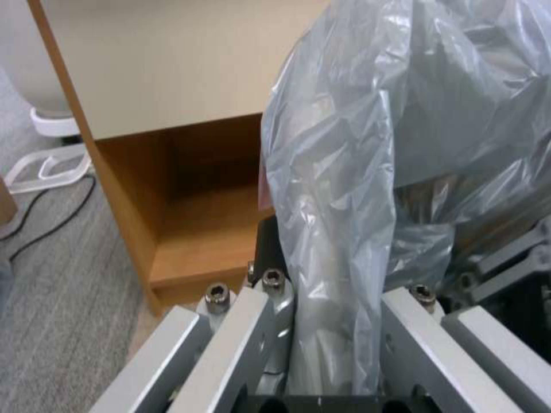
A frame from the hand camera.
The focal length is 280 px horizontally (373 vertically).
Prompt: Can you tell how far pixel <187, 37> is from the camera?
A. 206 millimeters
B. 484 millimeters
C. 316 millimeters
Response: C

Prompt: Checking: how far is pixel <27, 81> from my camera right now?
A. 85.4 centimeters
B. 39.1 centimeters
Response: A

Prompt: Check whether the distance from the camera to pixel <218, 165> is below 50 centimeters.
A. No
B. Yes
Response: A

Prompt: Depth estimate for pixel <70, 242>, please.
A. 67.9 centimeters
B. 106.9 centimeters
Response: A

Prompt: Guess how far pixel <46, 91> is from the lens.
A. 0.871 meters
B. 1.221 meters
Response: A

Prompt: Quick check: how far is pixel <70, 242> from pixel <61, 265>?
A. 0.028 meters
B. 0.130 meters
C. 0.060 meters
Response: C

